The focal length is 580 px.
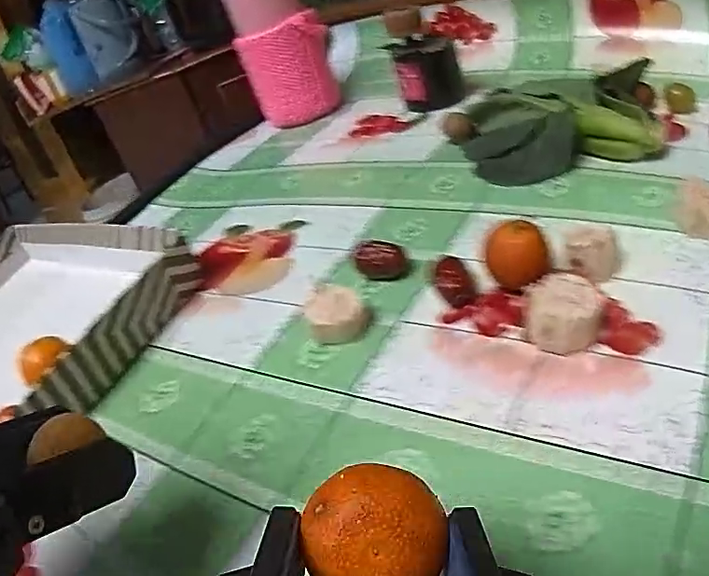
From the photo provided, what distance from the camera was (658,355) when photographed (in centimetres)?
20.0

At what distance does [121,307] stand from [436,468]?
0.188 meters

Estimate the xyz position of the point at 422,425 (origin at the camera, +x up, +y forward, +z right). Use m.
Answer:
(-0.051, 0.208, 0.025)

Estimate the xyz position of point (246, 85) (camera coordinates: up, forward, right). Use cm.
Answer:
(56.1, 149.0, -29.0)

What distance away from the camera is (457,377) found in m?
0.222

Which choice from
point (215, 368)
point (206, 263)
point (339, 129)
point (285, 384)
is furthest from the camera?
point (339, 129)

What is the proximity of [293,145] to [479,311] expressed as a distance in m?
0.301

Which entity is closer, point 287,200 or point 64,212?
point 287,200

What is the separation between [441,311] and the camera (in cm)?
25.7

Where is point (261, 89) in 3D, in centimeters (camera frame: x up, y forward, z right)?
(19.2, 52.7, -8.8)

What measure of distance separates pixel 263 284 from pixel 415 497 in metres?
0.229

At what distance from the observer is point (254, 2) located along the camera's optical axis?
0.472 m

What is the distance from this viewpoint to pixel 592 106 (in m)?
0.331

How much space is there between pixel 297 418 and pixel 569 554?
0.121 metres

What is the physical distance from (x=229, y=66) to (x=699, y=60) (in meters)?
1.265

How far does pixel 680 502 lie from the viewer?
15.0 centimetres

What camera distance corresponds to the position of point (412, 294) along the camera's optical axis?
0.901 ft

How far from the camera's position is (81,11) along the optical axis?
1375mm

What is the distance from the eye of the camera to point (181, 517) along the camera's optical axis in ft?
0.662

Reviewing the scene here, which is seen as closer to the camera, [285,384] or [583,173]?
[285,384]

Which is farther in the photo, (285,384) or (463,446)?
(285,384)

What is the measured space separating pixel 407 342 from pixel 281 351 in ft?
0.201

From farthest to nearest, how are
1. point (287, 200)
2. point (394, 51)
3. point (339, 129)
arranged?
point (339, 129) → point (394, 51) → point (287, 200)
